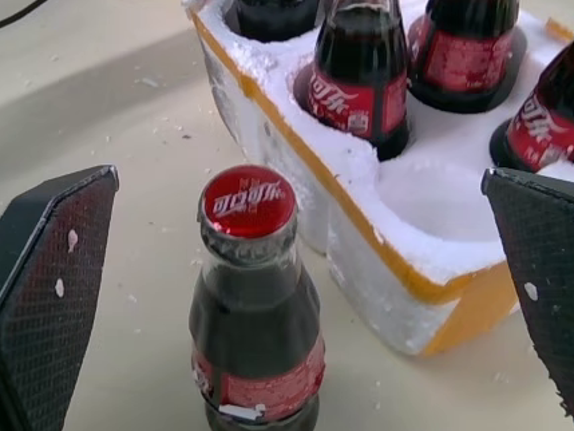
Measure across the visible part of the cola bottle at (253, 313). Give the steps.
True size ≈ 4.8 cm
Edge pixels: (190, 318), (319, 309)
Size in the image = sqrt((319 - 190)^2 + (318 - 309)^2) = 129 px
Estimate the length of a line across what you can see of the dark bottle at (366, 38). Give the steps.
True size ≈ 4.3 cm
Edge pixels: (319, 39), (404, 38)
Size in the image = sqrt((404 - 319)^2 + (39 - 38)^2) = 85 px
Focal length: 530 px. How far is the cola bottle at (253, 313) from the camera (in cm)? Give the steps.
Depth = focal length * true size / size in the image = 530 * 4.8 / 129 = 19.7 cm
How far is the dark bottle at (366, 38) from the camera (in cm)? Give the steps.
Depth = focal length * true size / size in the image = 530 * 4.3 / 85 = 26.8 cm
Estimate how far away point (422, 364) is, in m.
0.28
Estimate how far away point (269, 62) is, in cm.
30.0
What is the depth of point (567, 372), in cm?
7.6
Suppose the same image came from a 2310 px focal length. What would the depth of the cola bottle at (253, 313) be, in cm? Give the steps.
Depth = focal length * true size / size in the image = 2310 * 4.8 / 129 = 86.0 cm
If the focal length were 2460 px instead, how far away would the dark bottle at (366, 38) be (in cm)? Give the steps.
Depth = focal length * true size / size in the image = 2460 * 4.3 / 85 = 124.4 cm
